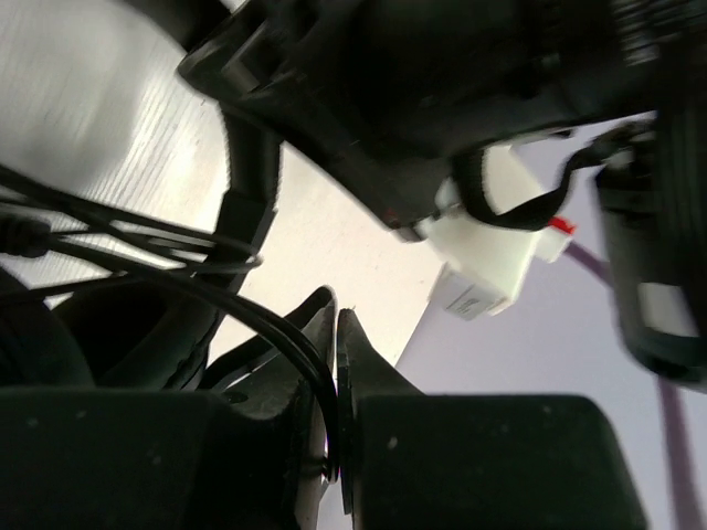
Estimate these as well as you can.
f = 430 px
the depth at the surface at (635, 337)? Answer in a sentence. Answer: The depth is 11.2 cm.
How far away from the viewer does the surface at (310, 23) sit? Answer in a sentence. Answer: It's 12.4 cm away.
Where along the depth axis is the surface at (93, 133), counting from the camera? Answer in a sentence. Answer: The camera is 22.4 cm from the surface at (93, 133).
